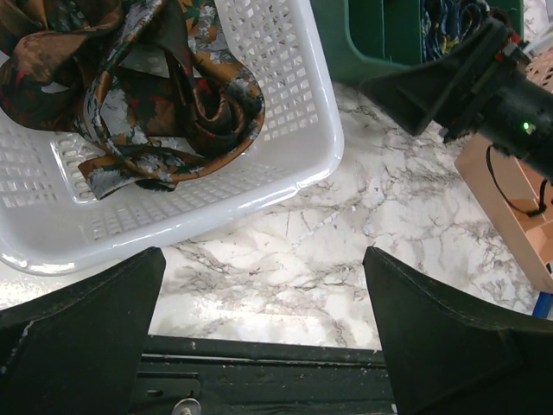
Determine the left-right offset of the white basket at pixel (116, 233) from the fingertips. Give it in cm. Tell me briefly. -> Just about 10.6 cm to the left.
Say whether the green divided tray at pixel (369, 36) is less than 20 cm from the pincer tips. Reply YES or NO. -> NO
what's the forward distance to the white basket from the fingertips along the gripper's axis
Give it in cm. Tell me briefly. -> About 5.7 cm.
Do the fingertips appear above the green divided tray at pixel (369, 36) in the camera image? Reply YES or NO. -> NO.
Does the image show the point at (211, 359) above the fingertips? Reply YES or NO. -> NO.
